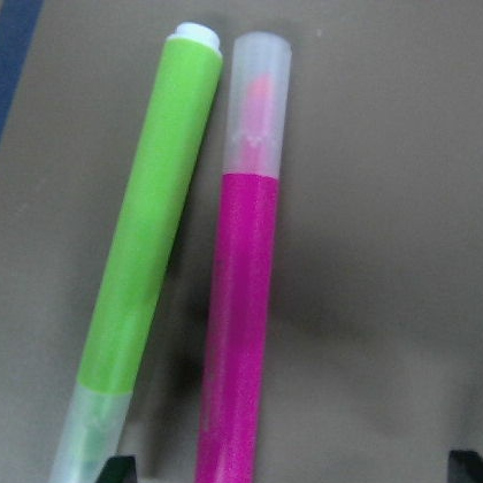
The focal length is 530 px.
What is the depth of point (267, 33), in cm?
15.0
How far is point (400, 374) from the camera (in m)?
0.159
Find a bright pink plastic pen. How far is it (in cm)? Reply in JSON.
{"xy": [261, 60], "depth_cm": 14.1}
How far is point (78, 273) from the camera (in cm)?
15.0
